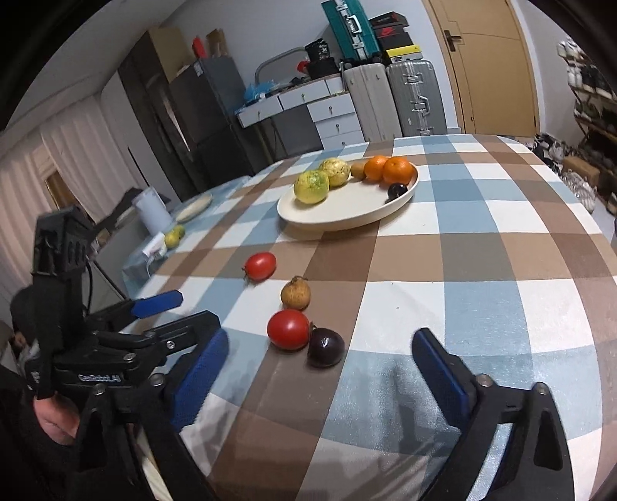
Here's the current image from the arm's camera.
<question>Rebuilding this photo as paper cutout layers, should the stemmed tomato located at column 261, row 265 be placed behind the dark plum?
a. yes
b. no</question>
<answer>a</answer>
<question>Suppose scene points in front of the lens get negative z values. Which object's z is the maximum of the two, the dark plum or the stemmed tomato located at column 261, row 265?
a. the dark plum
b. the stemmed tomato</question>
<answer>a</answer>
